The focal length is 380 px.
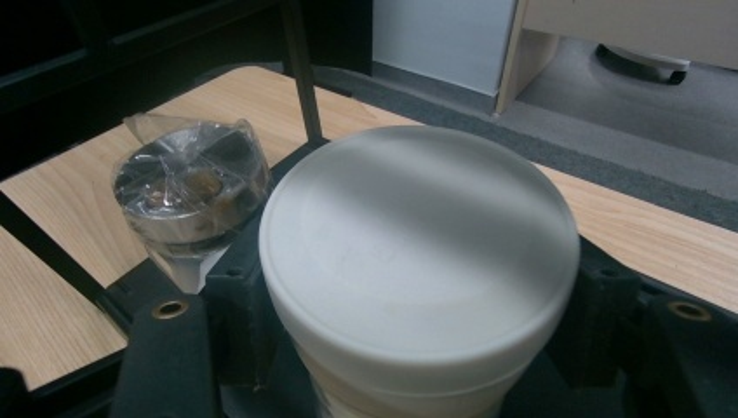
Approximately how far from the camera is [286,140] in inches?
14.61

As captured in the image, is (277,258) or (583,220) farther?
(583,220)

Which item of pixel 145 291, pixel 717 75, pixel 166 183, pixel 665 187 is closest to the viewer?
pixel 166 183

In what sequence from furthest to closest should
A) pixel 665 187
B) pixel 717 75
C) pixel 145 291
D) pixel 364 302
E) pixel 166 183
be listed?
pixel 717 75, pixel 665 187, pixel 145 291, pixel 166 183, pixel 364 302

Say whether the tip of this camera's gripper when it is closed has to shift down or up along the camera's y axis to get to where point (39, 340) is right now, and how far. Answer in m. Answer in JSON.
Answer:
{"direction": "down", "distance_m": 0.073}

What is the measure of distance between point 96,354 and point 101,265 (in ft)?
0.25

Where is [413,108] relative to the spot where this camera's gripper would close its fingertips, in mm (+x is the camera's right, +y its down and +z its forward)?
(184, -436, 1515)

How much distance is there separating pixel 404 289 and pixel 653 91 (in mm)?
2051

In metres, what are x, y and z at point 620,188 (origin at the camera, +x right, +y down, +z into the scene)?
(0.822, -0.065, 1.228)

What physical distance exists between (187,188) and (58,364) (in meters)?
0.15

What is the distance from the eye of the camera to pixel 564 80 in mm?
1741

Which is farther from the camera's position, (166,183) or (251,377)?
(166,183)

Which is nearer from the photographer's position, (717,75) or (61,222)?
(61,222)

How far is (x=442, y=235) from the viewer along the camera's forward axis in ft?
0.23

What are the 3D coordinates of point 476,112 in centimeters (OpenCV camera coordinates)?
(45.0, -40.4, 158.3)

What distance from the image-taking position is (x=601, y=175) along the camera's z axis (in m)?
1.28

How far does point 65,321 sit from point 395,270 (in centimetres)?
26.6

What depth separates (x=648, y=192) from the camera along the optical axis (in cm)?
120.6

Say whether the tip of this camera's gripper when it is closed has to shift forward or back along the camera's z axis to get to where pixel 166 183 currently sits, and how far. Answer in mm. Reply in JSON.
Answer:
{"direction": "forward", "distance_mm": 52}

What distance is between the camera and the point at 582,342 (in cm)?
7.4

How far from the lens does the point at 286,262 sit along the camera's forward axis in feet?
0.22

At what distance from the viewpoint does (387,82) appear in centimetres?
179.7

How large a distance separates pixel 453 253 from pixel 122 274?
0.27 metres

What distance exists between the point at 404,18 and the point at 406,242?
65.70 inches

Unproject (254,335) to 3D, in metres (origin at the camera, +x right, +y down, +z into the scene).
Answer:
(-0.022, 0.024, 0.073)

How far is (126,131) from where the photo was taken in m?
0.40

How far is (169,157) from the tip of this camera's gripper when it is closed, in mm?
120
